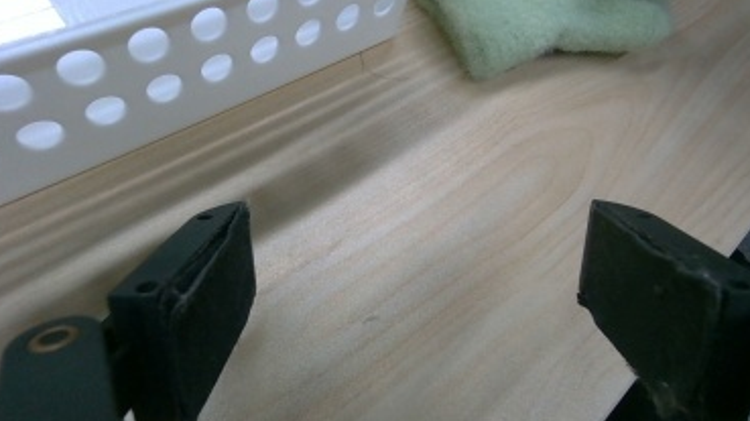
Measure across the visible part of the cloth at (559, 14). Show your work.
True size ≈ 10.3 cm
Edges: (429, 14), (669, 14)
Size in the image = 669 - 429 = 240 px
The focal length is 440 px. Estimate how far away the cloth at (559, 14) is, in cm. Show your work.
Depth = focal length · true size / size in the image = 440 · 10.3 / 240 = 18.9 cm
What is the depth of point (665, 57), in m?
0.196
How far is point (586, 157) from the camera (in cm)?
15.9
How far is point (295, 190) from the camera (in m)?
0.132
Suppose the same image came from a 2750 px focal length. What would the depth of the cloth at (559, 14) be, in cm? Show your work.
Depth = focal length · true size / size in the image = 2750 · 10.3 / 240 = 118.0 cm
